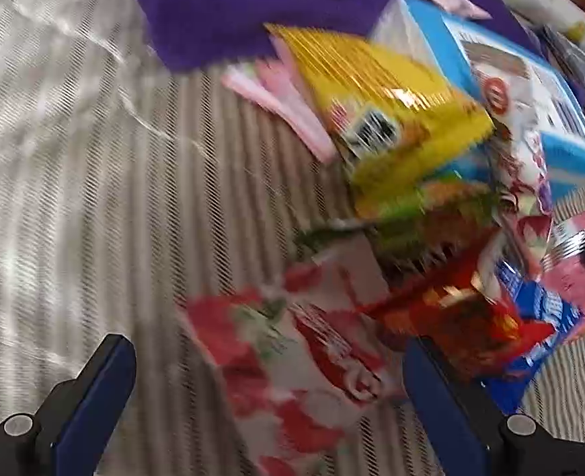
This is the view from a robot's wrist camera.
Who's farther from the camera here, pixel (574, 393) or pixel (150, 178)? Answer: pixel (574, 393)
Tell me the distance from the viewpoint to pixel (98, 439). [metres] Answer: 0.079
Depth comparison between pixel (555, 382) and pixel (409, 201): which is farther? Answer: pixel (555, 382)
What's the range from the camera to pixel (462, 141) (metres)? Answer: 0.146
